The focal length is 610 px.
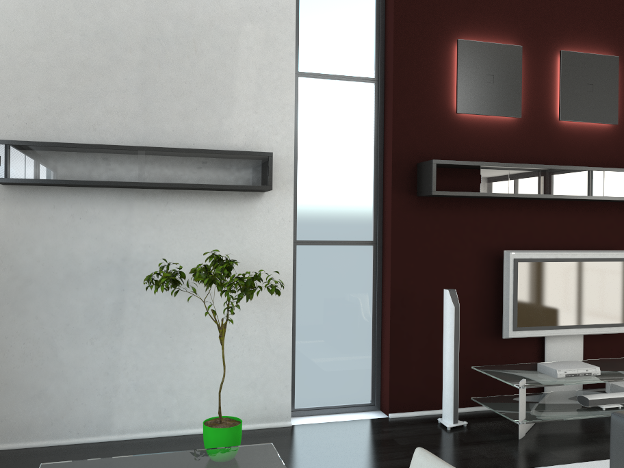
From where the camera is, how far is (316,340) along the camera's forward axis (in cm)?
547

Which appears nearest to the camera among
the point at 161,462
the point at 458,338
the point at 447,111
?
the point at 161,462

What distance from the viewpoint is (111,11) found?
4.75m

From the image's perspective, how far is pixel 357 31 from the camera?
218 inches

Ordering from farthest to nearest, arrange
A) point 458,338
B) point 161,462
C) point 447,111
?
point 447,111 → point 458,338 → point 161,462

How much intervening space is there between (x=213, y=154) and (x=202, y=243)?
760mm

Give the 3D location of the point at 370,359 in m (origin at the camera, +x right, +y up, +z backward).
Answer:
(0.54, -1.16, -5.61)

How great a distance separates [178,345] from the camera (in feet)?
16.2

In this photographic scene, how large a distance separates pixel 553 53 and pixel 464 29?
98 cm

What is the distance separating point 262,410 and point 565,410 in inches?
103

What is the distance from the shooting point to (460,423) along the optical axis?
204 inches

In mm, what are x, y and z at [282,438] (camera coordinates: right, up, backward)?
(-231, -1633, -4852)

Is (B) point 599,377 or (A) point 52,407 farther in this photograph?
(B) point 599,377

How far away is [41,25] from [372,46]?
2788mm

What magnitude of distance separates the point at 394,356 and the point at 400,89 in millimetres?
2386

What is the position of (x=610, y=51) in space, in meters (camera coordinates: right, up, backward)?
(2.99, 1.82, -6.03)

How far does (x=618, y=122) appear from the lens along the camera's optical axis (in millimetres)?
6001

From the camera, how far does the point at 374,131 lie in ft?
18.3

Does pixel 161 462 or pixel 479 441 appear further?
pixel 479 441

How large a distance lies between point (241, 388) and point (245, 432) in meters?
0.35

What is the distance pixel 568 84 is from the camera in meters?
5.84

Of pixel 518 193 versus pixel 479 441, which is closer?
pixel 479 441

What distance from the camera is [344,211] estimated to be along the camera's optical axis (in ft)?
18.1
